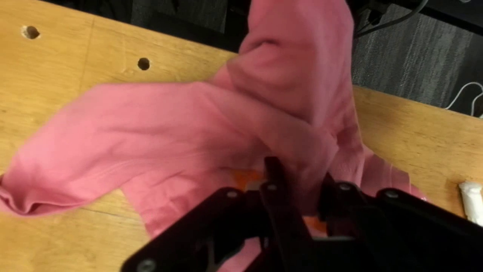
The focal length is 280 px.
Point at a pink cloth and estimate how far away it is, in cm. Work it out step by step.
Position in the image: (153, 139)
Edges: (17, 153), (351, 94)
Apparent size = sqrt((351 - 17)^2 + (153 - 94)^2) = 339 px
Actual size: about 22.7 cm
Distance from the camera = focal length * actual size / apparent size = 280 * 22.7 / 339 = 18.7 cm
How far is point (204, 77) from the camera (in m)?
0.208
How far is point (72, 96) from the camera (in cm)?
20.4
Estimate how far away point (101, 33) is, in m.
0.200
